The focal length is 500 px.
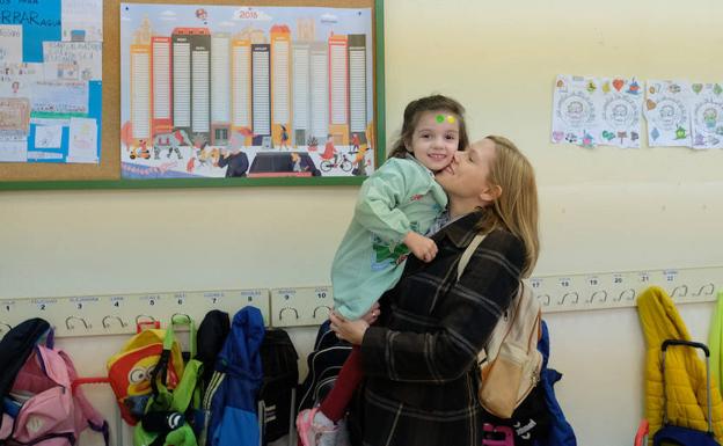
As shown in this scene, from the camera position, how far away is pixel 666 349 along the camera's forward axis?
204 centimetres

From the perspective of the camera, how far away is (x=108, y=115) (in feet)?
5.88

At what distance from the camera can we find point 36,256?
71.2 inches

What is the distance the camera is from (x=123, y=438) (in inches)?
73.0

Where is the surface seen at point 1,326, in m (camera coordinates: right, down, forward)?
(-1.28, 0.37, 1.76)

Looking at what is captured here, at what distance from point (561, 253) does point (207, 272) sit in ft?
4.70

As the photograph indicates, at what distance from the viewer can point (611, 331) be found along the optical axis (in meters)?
2.11

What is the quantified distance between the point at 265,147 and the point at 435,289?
38.0 inches

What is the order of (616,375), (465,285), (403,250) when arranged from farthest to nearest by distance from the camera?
(616,375) > (403,250) > (465,285)

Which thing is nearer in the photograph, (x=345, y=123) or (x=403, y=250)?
(x=403, y=250)

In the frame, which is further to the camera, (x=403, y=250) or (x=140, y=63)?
(x=140, y=63)

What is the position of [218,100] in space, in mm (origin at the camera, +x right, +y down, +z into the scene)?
(-528, -453, 1825)

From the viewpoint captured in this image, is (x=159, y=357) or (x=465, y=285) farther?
(x=159, y=357)

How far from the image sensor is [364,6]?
187 cm

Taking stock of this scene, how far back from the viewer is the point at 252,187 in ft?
6.12

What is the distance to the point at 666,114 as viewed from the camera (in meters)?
2.09

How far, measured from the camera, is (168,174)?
71.2 inches

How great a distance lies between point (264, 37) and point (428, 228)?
3.29ft

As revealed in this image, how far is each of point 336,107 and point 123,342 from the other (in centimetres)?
119

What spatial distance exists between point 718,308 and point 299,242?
183 cm

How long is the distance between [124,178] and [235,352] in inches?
29.4

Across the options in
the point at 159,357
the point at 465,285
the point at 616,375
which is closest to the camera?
the point at 465,285

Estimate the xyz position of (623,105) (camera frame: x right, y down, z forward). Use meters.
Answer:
(1.09, -0.49, 2.06)
